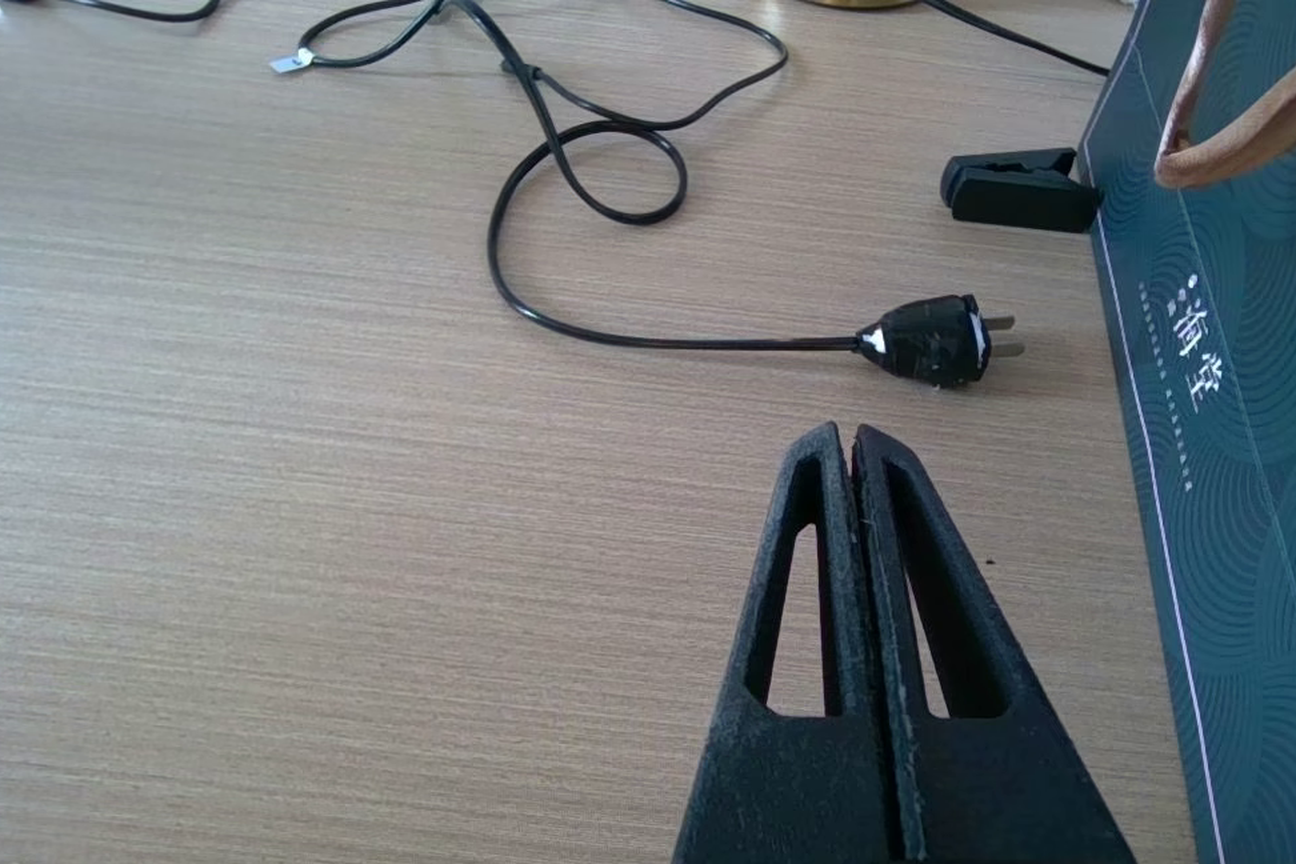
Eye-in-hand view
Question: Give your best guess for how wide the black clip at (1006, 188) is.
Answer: 24 millimeters

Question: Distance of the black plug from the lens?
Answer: 243 millimeters

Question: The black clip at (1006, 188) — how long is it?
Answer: 51 millimeters

